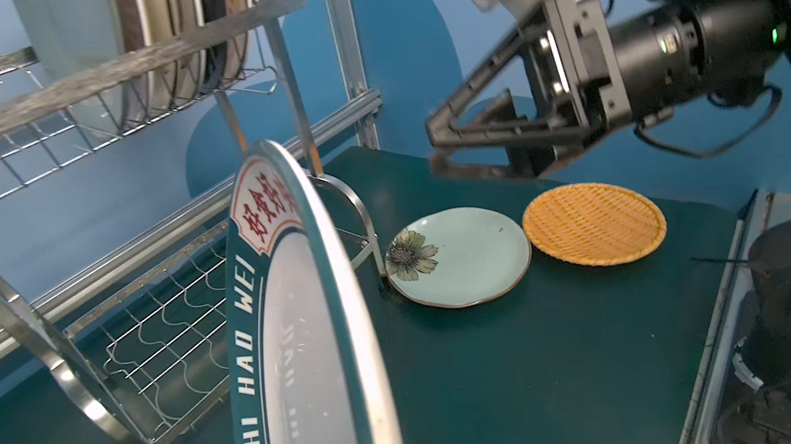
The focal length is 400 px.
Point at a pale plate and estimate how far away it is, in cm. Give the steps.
Position in the image: (459, 255)
Edges: (389, 279), (525, 237)
Apparent size = √((525 - 389)² + (279 - 237)²) = 142 px
Physical size ≈ 19.8 cm
Depth = focal length × physical size / apparent size = 400 × 19.8 / 142 = 55.8 cm
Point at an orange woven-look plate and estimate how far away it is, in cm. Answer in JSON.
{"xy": [590, 223], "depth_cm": 56.3}
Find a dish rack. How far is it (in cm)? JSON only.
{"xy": [151, 382], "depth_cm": 48.1}
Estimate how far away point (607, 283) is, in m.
0.493
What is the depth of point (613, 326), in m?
0.447
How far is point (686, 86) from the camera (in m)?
0.220
